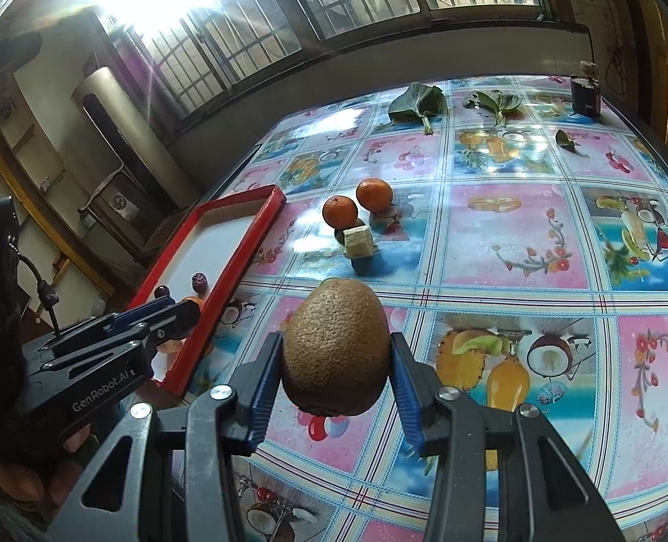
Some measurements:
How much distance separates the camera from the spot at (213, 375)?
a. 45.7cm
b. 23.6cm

b.

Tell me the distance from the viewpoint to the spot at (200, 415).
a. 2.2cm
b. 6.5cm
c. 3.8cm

b.

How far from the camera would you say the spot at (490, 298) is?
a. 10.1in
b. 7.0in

b.

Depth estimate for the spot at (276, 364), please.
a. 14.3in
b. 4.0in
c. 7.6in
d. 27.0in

b.

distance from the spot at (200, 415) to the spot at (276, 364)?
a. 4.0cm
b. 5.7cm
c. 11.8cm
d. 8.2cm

a.

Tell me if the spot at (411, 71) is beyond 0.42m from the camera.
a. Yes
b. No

a.

